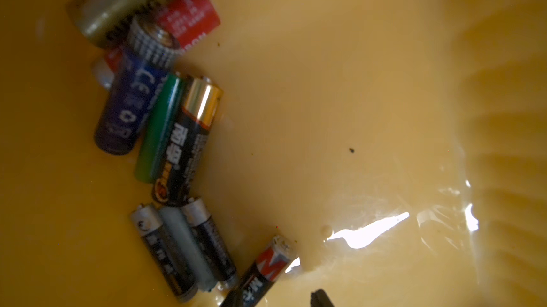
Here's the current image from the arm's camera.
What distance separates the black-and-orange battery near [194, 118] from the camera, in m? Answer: 0.080
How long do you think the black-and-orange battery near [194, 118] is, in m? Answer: 0.050
